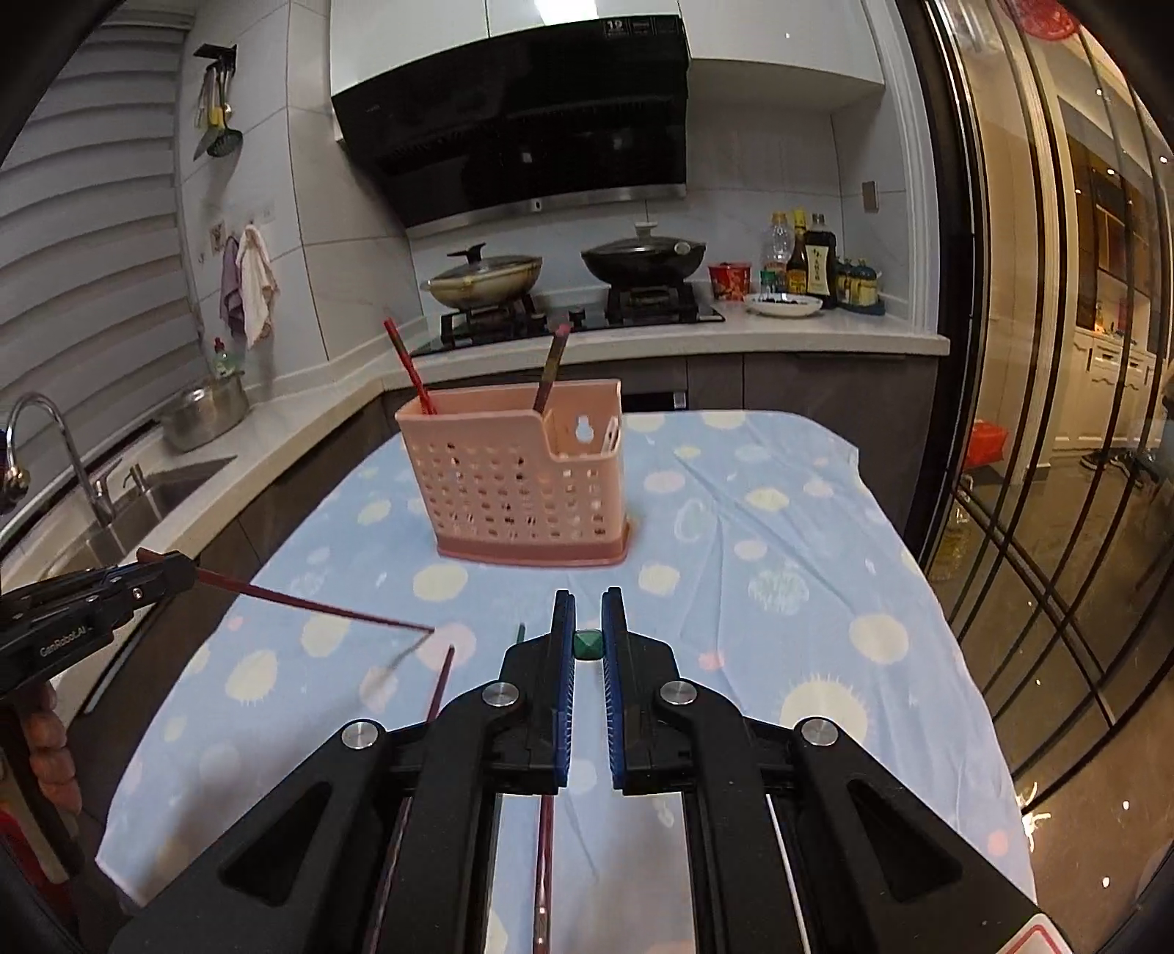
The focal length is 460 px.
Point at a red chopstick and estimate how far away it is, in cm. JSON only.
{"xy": [393, 332], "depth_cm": 37.6}
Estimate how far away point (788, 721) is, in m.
0.24
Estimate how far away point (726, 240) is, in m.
1.23
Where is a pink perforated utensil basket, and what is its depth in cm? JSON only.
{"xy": [519, 488], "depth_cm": 36.5}
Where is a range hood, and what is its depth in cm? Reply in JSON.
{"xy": [569, 114], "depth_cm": 85.5}
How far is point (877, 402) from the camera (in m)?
0.88
